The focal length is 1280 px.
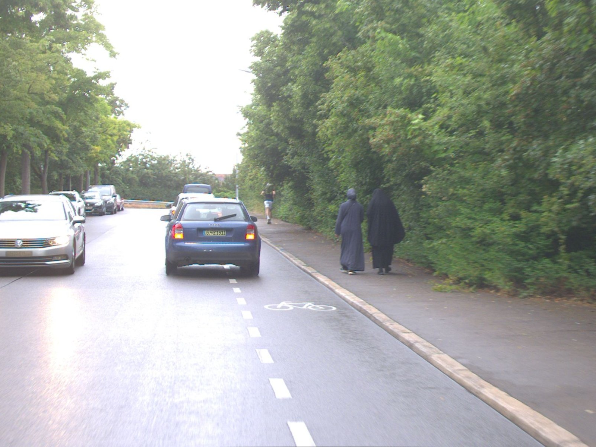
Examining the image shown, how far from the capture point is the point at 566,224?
18.4m

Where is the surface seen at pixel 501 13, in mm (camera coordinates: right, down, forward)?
(3553, -3637, 22189)

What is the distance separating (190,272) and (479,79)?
6.88m

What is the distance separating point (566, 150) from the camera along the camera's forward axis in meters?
18.5

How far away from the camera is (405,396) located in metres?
10.0

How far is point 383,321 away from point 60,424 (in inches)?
289

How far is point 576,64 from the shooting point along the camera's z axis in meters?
18.3

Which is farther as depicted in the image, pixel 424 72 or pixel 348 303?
pixel 424 72

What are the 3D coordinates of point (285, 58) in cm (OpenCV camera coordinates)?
(-38, -486, 3789)

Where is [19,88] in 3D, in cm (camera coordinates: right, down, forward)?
(-911, -440, 4196)

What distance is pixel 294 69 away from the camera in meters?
37.8

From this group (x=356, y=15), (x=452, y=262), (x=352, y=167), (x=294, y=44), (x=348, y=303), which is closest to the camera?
(x=348, y=303)

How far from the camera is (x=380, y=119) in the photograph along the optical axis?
22301mm

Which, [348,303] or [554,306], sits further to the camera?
[348,303]

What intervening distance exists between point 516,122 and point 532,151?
6.76ft

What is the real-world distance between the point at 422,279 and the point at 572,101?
3.91m

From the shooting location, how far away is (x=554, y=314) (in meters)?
15.7

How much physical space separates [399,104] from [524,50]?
3.22 meters

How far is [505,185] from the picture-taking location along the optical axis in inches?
766

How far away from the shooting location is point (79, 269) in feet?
78.7

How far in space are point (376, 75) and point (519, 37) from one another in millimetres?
4700

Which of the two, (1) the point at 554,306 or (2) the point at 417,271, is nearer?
(1) the point at 554,306

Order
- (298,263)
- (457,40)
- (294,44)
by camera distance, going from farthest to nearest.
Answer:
(294,44), (298,263), (457,40)
